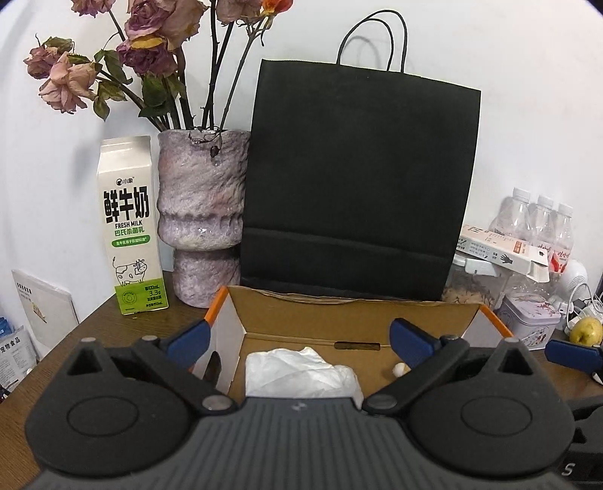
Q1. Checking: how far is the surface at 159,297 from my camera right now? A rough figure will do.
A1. about 35 cm

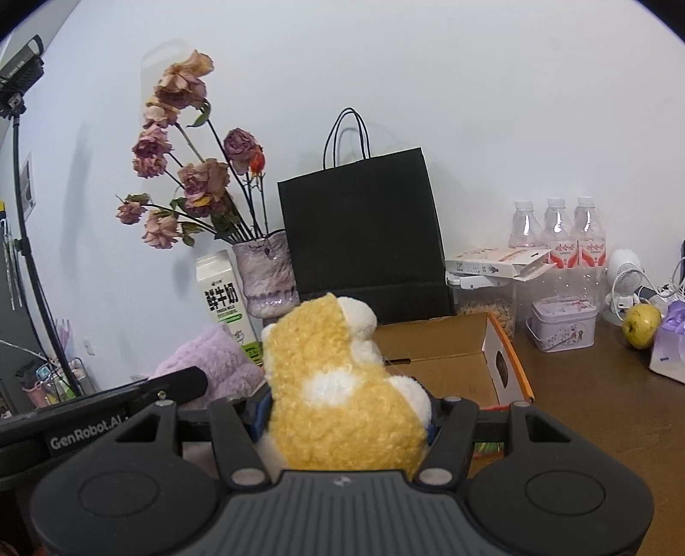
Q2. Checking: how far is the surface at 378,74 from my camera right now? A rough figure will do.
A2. about 47 cm

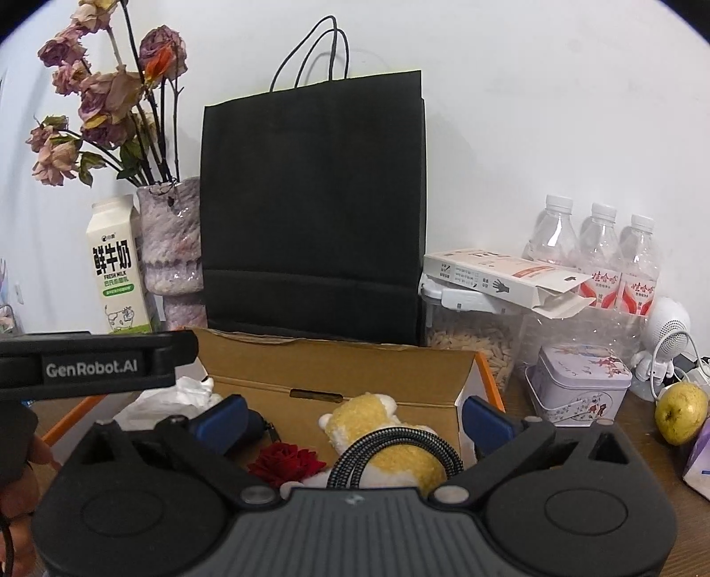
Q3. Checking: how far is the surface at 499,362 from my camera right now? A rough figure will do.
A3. about 32 cm

